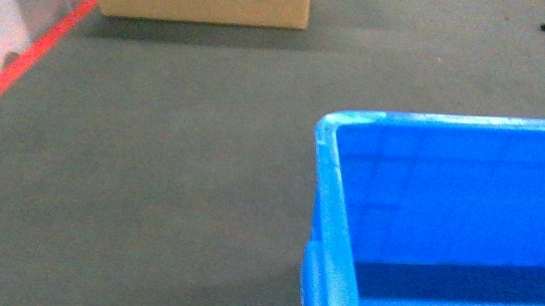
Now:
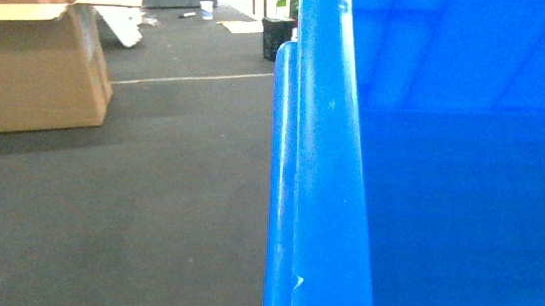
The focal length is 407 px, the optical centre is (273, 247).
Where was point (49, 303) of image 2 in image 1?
[294, 200]
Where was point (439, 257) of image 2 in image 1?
out of view
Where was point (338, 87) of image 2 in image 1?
moved
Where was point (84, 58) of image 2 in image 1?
out of view
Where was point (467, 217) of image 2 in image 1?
out of view
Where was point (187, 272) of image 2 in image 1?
hidden
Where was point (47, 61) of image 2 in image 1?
out of view
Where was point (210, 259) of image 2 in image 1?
hidden
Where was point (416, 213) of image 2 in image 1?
out of view
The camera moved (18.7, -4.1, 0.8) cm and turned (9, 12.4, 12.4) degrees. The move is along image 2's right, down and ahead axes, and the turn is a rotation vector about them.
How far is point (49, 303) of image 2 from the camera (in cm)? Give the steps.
In image 1: (294, 200)
Lens distortion: small
With the camera's turn undone = (294, 200) rotated by (-9, -12.4, -12.4) degrees = (202, 270)
Disparity in x = 202 - 49 = 153 px
Pixels from centre = 202 - 273 = -71 px
Depth = (focal length * move right - pixels from centre * move ahead) / disparity = (407 * 18.7 - (-71) * 0.8) / 153 = (7610.9 - (-56.8)) / 153 = 7667.7 / 153 = 50.1 cm
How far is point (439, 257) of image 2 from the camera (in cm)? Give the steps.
In image 1: out of view, so can't triangulate
Depth: about 25.4 cm
